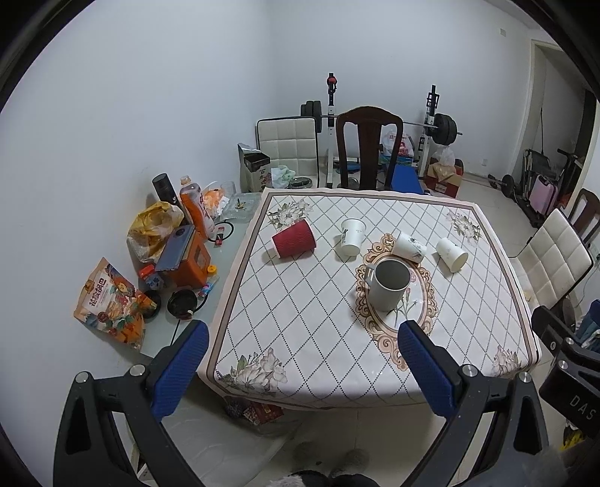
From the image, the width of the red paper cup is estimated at 10.3 cm.
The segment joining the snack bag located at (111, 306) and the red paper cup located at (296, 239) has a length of 50.8 cm.
